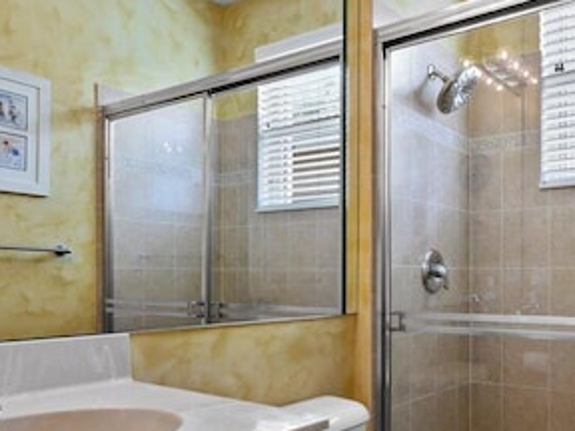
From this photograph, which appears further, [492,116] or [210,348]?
[492,116]

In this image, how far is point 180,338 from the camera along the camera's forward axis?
1359 mm

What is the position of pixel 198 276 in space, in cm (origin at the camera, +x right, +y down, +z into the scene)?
(-21, 15, 146)

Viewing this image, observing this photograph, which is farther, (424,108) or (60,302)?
(424,108)

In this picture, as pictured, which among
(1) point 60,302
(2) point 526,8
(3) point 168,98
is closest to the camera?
(1) point 60,302

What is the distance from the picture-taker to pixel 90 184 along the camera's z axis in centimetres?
122

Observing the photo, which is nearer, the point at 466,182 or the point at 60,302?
the point at 60,302

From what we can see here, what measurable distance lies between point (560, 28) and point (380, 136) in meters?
0.62

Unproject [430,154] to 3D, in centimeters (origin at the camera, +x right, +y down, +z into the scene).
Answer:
(50, -20, 207)

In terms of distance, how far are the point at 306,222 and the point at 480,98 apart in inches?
29.8

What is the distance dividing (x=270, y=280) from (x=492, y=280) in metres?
0.80

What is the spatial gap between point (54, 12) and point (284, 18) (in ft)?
2.32

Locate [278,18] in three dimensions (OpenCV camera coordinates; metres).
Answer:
(-0.02, -0.53, 1.73)

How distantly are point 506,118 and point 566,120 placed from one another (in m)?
0.20

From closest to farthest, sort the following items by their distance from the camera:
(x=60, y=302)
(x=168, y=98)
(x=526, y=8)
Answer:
(x=60, y=302)
(x=168, y=98)
(x=526, y=8)

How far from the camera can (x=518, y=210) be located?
2.03 meters

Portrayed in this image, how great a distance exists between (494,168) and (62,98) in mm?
1427

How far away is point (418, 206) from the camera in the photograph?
6.68ft

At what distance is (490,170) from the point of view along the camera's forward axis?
6.78 ft

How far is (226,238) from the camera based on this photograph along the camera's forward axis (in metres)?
1.56

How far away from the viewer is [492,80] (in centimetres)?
202

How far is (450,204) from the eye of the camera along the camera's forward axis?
207cm

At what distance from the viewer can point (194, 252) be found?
1.46m
